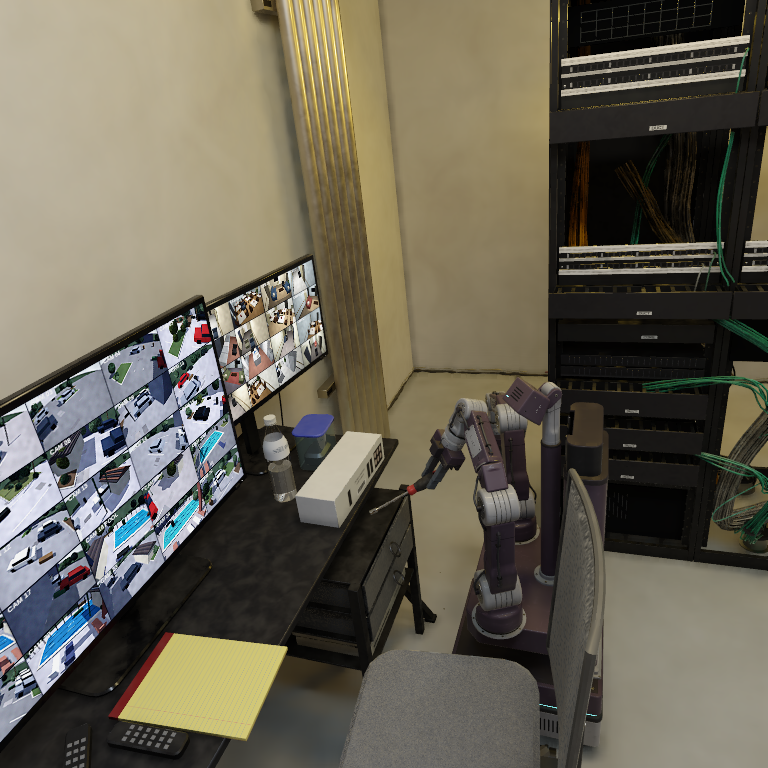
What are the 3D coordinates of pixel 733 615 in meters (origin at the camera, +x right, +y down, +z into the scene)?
(1.236, 0.818, 2.168)

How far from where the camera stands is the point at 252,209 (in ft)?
7.52

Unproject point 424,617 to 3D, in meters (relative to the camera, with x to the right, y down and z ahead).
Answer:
(0.151, 0.870, 2.285)

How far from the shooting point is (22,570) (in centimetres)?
110.8

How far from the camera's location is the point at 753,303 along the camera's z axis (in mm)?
1885

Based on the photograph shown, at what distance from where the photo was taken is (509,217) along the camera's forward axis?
12.189 feet

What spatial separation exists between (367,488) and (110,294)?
899 mm

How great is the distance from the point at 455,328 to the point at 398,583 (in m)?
2.54

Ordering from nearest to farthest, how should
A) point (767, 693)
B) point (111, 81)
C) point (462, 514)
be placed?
point (111, 81), point (767, 693), point (462, 514)

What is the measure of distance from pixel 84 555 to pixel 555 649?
1.03 metres

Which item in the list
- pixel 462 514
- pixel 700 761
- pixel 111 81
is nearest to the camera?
pixel 111 81

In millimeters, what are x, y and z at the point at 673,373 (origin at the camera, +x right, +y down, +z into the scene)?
(1009, -37, 2137)

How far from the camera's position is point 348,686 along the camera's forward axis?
207.5cm

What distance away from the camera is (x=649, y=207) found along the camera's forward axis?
2349 millimetres

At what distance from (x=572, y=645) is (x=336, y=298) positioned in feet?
6.48

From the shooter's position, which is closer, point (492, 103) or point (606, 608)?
point (606, 608)

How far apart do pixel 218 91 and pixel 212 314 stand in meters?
0.85

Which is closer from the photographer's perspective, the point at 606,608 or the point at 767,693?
the point at 767,693

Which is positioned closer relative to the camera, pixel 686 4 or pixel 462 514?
pixel 686 4

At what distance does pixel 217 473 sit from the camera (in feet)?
5.48

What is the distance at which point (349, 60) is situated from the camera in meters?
3.09

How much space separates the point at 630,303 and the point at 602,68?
0.71m

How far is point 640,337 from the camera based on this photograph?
6.849ft
